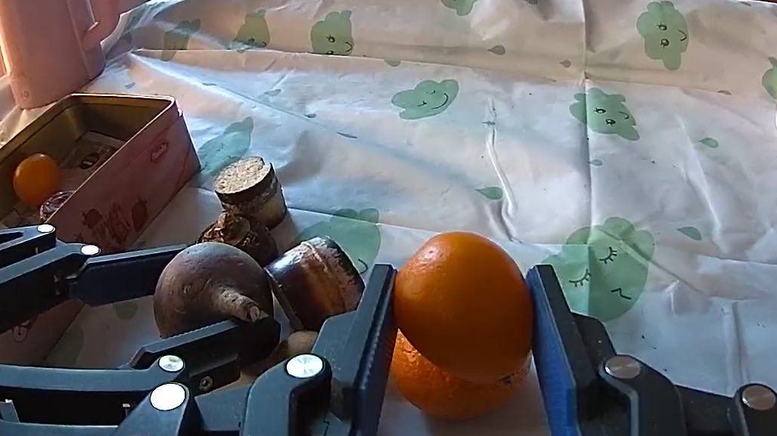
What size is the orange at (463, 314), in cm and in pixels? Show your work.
Physical size ≈ 3.2 cm
Edges: (424, 356), (514, 261)
Apparent size = √((514 - 424)² + (356 - 261)²) = 131 px
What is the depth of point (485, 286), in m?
0.103
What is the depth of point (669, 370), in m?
0.149
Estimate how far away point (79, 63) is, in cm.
39.2
